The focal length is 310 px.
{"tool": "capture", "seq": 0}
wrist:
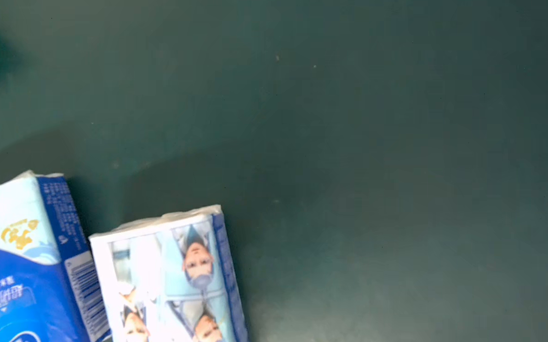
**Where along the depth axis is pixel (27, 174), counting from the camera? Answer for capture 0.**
Roughly 11.0 cm.

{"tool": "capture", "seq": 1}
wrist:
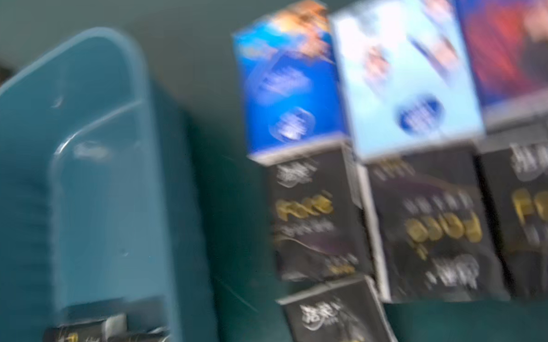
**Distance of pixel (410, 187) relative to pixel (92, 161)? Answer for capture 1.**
Roughly 23.0 cm.

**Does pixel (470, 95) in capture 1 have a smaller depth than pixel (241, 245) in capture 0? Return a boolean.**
False

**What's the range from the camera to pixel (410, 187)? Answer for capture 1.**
Roughly 16.2 cm.

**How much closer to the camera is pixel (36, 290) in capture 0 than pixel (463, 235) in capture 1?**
4.7 cm.

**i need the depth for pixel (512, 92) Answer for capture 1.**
Roughly 16.0 cm.

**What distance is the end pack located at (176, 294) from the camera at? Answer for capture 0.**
Roughly 10.6 cm.

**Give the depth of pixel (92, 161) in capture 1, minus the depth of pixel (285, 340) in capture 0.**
10.2 cm.

